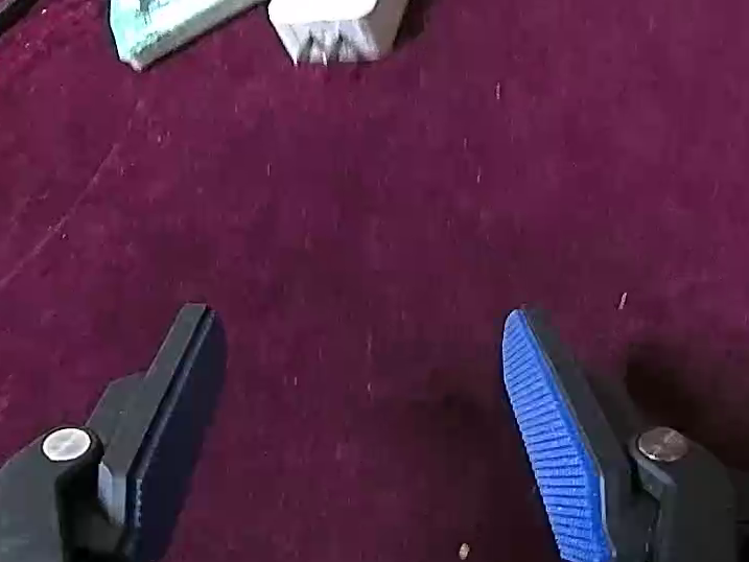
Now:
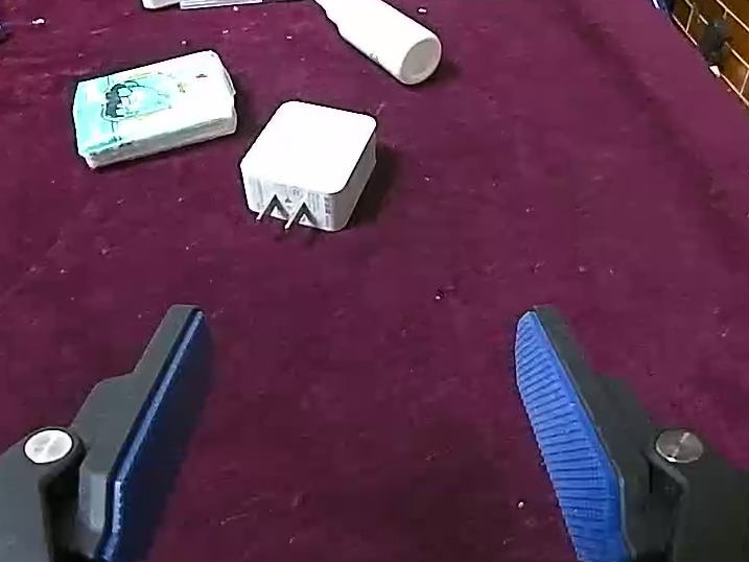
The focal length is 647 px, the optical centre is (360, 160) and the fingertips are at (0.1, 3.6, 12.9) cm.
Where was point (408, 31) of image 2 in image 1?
out of view
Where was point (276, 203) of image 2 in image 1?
[312, 42]
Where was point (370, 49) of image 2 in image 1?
out of view
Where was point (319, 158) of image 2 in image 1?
out of view
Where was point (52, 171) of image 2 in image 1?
[105, 88]
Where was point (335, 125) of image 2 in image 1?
out of view
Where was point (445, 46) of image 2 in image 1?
out of view
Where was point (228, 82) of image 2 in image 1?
out of view
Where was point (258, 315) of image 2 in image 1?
[308, 165]
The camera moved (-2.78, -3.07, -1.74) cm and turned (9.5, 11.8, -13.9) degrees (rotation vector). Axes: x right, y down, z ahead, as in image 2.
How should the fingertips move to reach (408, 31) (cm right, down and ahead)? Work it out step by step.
Match in image 1: out of view, so can't triangulate
Depth ≈ 31.8 cm
Right of the camera = (x - centre x) · depth / focal length = (408 - 360) · 31.8 / 647 = 2.4 cm
Down from the camera = (y - centre y) · depth / focal length = (31 - 160) · 31.8 / 647 = -6.3 cm
Offset = (right, down, depth) - fingertips = (2.4, -6.3, 31.8) - (0.1, 3.6, 12.9) = (2.3, -9.9, 18.9) cm
Between the fingers? no
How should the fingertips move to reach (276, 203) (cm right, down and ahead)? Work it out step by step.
Match in image 1: (312, 42)
Lens distortion: small
Without the rotation = (312, 42) rotated by (-9.5, -11.8, 13.9) degrees = (195, 123)
Shift in x = 195 - 276 = -81 px
Pixels from centre = 195 - 360 = -165 px
Depth = (focal length · move right - pixels from centre · move ahead) / shift = (647 · (-2.78) - (-165) · (-1.74)) / (-81) = (-1798.66 - 287.1) / (-81) = -2085.76 / (-81) = 25.8 cm
Right of the camera = (x - centre x) · depth / focal length = (276 - 360) · 25.8 / 647 = -3.3 cm
Down from the camera = (y - centre y) · depth / focal length = (203 - 160) · 25.8 / 647 = 1.7 cm
Offset = (right, down, depth) - fingertips = (-3.3, 1.7, 25.8) - (0.1, 3.6, 12.9) = (-3.4, -1.9, 12.9) cm
Between the fingers? no
